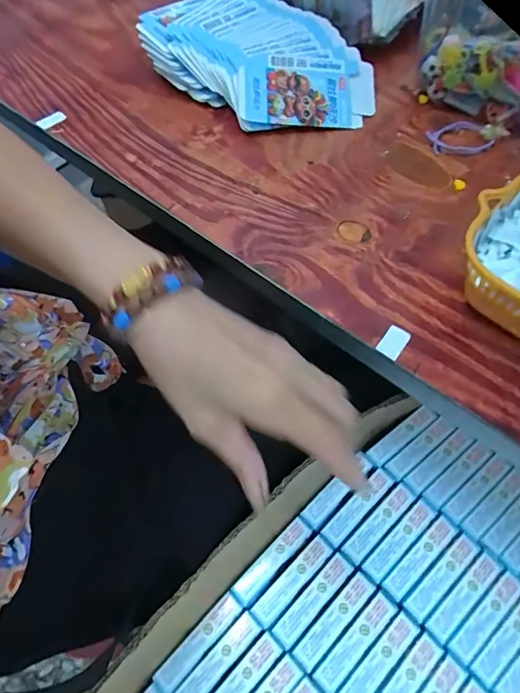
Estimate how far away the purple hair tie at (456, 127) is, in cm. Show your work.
Edge pixels: (430, 145), (482, 128)
True size ≈ 5.7 cm
Apparent size = √((482 - 430)² + (145 - 128)²) = 55 px
Focal length ≈ 440 px
Distance from the camera = focal length × true size / apparent size = 440 × 5.7 / 55 = 45.6 cm
